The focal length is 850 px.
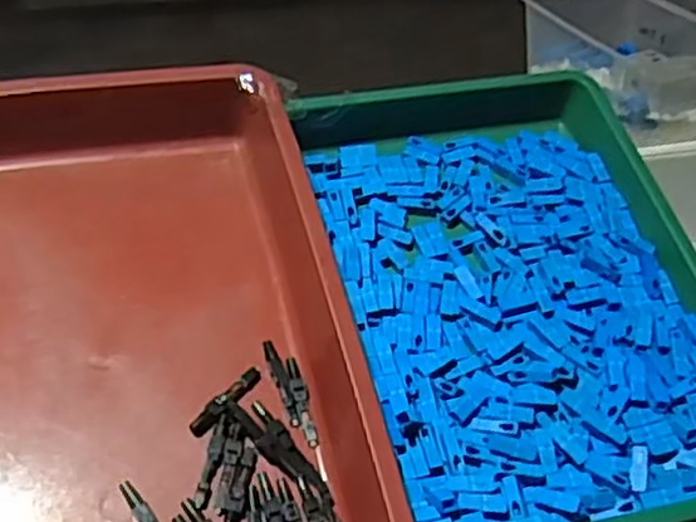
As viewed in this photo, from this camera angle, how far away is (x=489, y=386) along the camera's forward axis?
18.92 inches

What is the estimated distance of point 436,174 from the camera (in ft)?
1.897

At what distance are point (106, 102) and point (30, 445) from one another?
0.750 ft

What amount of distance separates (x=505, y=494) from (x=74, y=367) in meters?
0.245

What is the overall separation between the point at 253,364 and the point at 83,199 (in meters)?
0.161

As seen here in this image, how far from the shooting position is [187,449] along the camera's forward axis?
446 millimetres

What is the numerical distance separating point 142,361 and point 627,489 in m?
0.274

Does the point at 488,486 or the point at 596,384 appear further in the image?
the point at 596,384

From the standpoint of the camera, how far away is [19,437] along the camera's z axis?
17.33 inches

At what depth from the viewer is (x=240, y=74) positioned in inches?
21.55

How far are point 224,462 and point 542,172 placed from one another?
0.293m

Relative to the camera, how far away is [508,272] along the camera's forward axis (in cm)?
53.5

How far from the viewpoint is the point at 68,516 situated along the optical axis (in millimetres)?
419

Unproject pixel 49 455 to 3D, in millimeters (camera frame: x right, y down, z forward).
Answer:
(-158, 103, 436)

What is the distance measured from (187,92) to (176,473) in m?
0.251

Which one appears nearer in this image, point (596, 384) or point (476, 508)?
point (476, 508)

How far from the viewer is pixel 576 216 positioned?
1.852 feet

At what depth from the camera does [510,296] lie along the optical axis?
522mm

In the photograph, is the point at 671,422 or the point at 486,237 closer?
the point at 671,422

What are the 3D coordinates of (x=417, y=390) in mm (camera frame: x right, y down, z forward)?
(39, 73, 473)

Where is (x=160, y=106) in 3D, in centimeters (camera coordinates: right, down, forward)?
(-12.3, -10.1, 55.6)

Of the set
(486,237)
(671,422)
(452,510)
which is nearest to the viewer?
(452,510)

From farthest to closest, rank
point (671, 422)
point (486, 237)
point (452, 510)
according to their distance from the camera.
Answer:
1. point (486, 237)
2. point (671, 422)
3. point (452, 510)
